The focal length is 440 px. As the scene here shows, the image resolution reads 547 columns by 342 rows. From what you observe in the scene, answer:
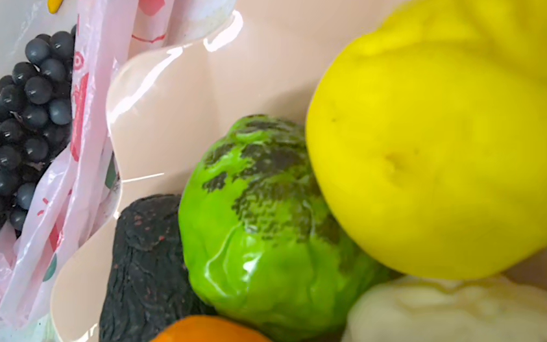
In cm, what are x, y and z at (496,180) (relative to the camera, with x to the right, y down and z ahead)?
(4.0, 0.2, 8.7)

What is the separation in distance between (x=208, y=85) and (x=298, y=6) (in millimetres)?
48

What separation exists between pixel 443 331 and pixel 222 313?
0.058 m

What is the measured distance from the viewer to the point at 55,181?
0.251 metres

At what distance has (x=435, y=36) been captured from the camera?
0.301 ft

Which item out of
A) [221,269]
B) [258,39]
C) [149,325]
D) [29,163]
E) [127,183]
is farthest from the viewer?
[29,163]

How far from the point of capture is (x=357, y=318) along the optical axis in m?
0.118

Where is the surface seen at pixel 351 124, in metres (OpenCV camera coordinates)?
(0.017, -0.009, 0.102)

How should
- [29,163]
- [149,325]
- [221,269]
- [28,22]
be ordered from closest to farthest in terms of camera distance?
[221,269] < [149,325] < [29,163] < [28,22]

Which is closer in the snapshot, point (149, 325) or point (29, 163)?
point (149, 325)

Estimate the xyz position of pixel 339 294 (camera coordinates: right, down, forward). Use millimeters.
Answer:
(17, 32, 123)

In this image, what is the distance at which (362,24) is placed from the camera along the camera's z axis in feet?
0.517

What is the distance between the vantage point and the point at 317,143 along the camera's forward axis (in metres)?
0.111

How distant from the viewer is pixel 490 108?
8.6 cm

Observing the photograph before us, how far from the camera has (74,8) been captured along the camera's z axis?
0.361m

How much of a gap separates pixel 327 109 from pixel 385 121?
1.6 cm

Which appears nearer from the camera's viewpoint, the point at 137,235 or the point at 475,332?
the point at 475,332

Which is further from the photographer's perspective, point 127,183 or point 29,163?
point 29,163

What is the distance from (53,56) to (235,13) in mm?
203

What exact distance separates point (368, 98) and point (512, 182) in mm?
30

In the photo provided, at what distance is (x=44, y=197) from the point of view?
9.96 inches

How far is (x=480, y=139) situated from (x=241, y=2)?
4.30 inches

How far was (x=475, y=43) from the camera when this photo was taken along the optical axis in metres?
0.089
